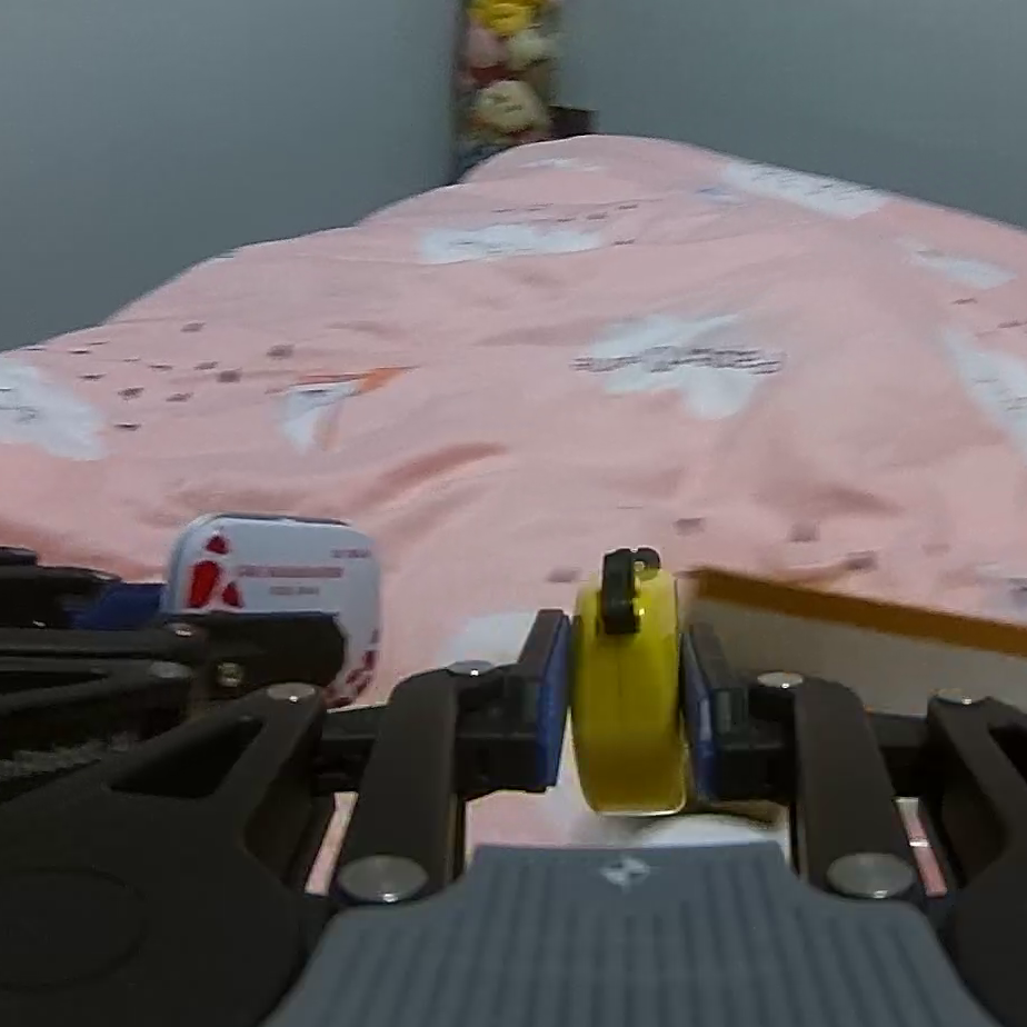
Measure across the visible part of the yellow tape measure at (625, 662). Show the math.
Real size ≈ 4.1 cm
Edge pixels: (618, 550), (635, 814)
Apparent size = √((635 - 618)² + (814 - 550)²) = 265 px
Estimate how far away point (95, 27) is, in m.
1.113
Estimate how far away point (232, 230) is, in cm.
162.5
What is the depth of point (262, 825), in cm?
6.4
